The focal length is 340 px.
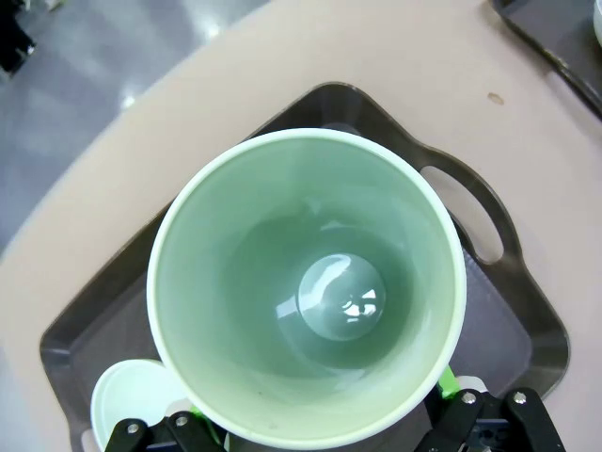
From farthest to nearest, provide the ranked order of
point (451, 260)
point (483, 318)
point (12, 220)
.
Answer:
point (12, 220) → point (483, 318) → point (451, 260)

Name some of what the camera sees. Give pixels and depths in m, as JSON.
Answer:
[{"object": "cup", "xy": [310, 291], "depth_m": 0.187}]

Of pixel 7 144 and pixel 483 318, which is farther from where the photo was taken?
pixel 7 144

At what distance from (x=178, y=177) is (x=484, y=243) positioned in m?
0.256

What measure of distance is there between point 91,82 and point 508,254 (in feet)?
5.824

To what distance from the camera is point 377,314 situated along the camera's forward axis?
0.181 m

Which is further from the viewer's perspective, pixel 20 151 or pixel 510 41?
pixel 20 151

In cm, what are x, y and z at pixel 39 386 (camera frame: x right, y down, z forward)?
(-25.2, 15.1, 24.2)

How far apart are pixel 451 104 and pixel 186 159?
0.775 feet

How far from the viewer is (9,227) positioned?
48.73 inches

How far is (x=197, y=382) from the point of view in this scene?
85 millimetres

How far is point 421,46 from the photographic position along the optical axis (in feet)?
0.922

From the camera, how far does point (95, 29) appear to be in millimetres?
1423

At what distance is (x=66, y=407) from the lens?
23.8cm

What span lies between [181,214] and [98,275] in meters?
0.210

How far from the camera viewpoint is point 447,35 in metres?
0.282

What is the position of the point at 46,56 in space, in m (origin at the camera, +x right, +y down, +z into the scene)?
(-1.475, -1.048, 1.432)

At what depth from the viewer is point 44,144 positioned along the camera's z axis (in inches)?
51.26
